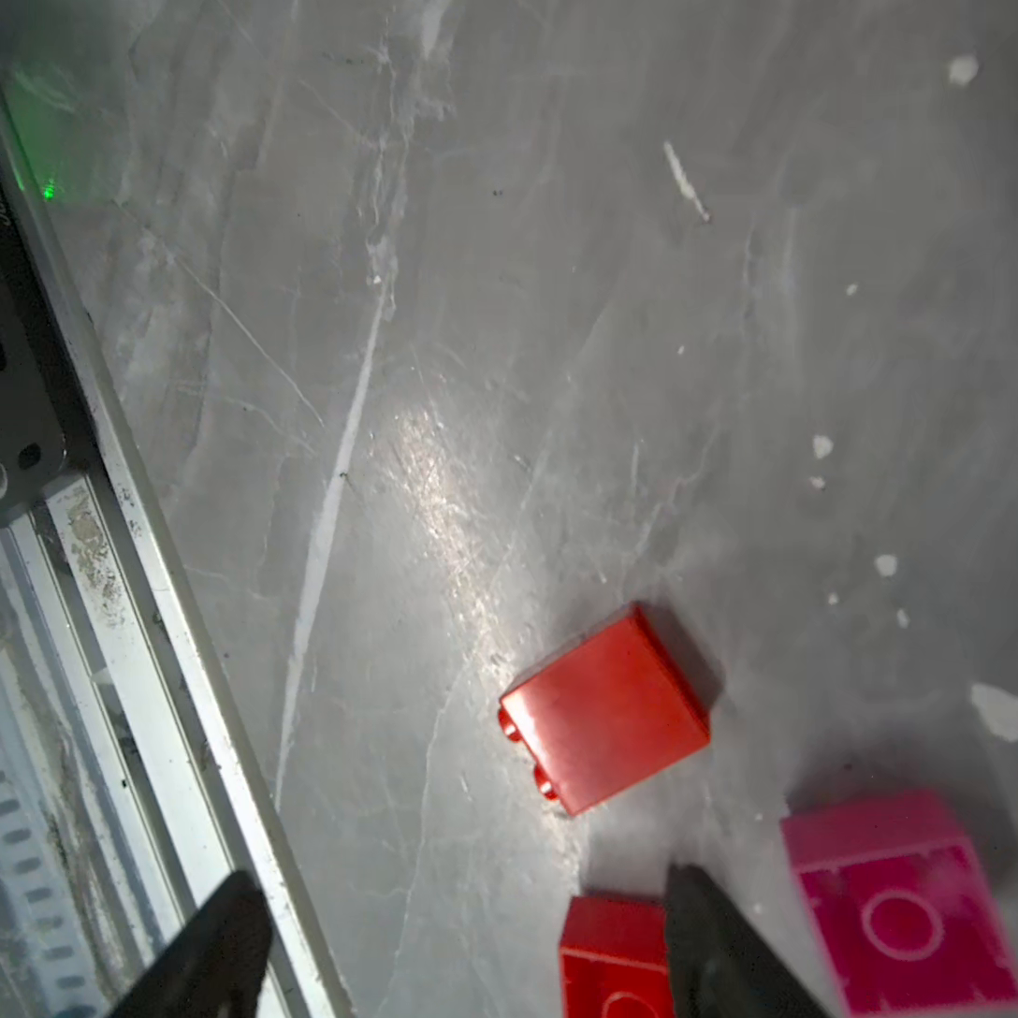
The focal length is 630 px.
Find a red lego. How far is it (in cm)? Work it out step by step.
Pixel: (607, 719)
Edge pixels: (534, 759), (678, 669)
Span in pixels = sqrt((678 - 534)^2 + (759 - 669)^2) = 170 px
True span: about 3.9 cm
Depth = focal length * true span / span in pixels = 630 * 3.9 / 170 = 14.5 cm
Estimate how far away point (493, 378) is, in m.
0.160
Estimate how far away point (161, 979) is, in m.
0.069
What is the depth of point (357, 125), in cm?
16.4
